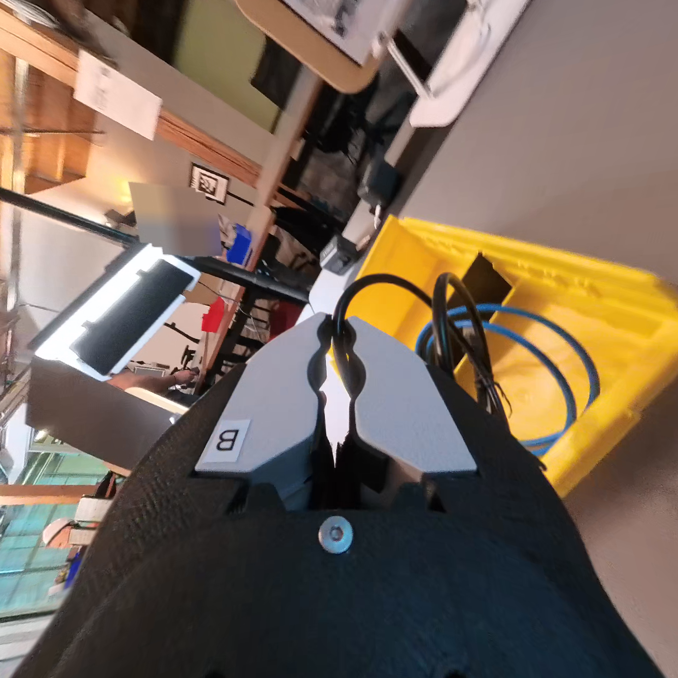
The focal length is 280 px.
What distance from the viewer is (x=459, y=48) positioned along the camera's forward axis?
20.31 inches

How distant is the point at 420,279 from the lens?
0.419m

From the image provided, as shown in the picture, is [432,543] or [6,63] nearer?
[432,543]

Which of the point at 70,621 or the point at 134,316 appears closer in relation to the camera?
the point at 70,621

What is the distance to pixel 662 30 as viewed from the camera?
266 millimetres

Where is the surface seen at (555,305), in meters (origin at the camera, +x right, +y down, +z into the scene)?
(0.208, -0.032, 0.273)

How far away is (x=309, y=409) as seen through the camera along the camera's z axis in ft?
0.257

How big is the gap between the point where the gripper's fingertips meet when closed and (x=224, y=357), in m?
2.241

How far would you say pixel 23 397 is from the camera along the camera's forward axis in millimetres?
4094

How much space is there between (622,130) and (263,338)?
10.030ft

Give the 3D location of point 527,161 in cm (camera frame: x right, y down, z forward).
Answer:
(22.9, -21.7, 34.7)

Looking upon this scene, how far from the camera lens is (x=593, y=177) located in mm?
282

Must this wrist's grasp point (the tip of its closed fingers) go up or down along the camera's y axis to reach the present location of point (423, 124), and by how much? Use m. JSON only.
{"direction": "up", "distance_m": 0.407}

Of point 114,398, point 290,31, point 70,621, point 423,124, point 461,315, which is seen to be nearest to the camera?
point 70,621

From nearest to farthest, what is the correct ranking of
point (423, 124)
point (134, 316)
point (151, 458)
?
1. point (151, 458)
2. point (134, 316)
3. point (423, 124)

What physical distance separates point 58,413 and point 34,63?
2422mm

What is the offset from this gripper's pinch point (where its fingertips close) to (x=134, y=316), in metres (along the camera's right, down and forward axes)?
(-0.370, -0.031, 0.371)

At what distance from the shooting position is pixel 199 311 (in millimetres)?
4554

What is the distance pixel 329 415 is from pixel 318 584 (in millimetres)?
524

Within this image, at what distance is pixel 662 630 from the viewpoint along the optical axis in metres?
0.176

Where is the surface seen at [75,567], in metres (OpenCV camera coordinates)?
(-2.824, 2.453, 3.051)

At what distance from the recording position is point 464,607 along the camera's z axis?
0.041m

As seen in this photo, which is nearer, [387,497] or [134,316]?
[387,497]

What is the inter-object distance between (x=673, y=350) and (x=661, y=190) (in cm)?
16.1

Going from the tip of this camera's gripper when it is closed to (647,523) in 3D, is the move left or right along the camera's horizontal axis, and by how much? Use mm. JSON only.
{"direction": "right", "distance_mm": 210}

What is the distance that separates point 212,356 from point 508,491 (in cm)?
215.0

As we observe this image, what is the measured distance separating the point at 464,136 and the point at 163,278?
58.2 cm
